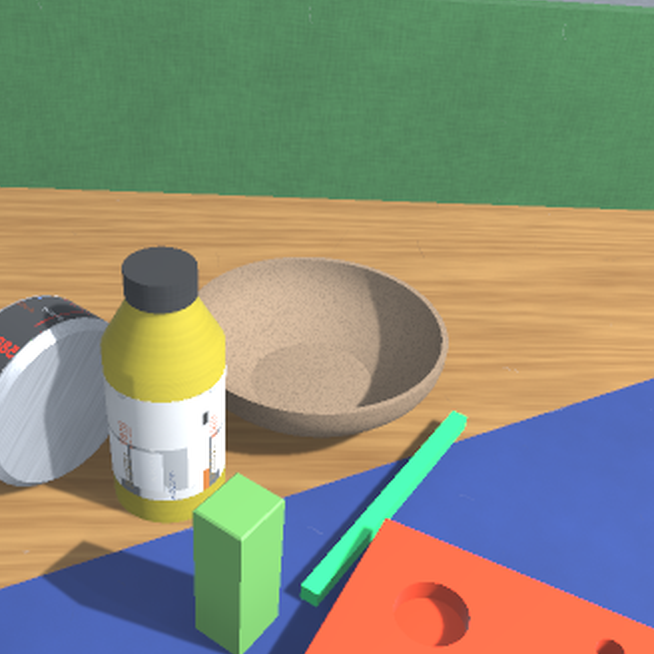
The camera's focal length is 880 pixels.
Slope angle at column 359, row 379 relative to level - 1°
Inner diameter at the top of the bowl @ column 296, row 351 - 13.5 cm
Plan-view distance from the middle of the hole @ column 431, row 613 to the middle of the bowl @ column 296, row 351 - 17.2 cm
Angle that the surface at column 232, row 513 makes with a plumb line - 90°
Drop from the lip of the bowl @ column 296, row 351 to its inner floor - 3.7 cm
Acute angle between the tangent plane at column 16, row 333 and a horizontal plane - 15°
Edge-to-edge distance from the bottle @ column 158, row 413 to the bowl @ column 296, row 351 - 0.7 cm
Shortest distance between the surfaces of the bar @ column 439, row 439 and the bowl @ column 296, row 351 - 1.7 cm
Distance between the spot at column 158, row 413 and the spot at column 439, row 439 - 15.4 cm
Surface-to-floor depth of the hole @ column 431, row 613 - 1.1 cm
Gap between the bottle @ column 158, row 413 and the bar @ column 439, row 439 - 6.4 cm
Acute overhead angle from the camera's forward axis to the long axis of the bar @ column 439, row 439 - 31°
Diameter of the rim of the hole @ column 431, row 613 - 3.1 cm
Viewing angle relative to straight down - 54°
